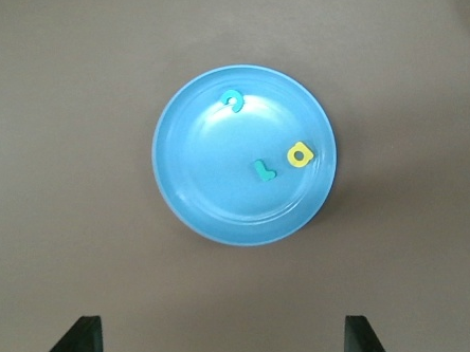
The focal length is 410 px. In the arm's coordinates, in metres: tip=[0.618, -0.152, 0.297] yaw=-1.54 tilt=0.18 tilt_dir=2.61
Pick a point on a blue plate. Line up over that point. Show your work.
Blue plate: pixel (243, 153)
Where the gripper would land: (268, 159)
Offset right in the picture ≈ -0.027 m
Offset up in the picture ≈ 0.007 m
Picture right, in the arm's axes = (cos(yaw), sin(yaw)) = (cos(-1.54), sin(-1.54)) = (0.031, -1.000)
Picture up, in the arm's axes = (-sin(yaw), cos(yaw)) = (1.000, 0.031)
Move = offset right * picture right + offset up * picture up = -0.027 * (0.031, -1.000) + 0.007 * (1.000, 0.031) = (0.006, 0.027) m
Target = tip + move = (0.618, -0.152) + (0.006, 0.027) = (0.624, -0.125) m
Distance to move = sqrt(0.006^2 + 0.027^2) = 0.028 m
Already lined up (within 0.02 m)? 0.028 >= 0.02, so no
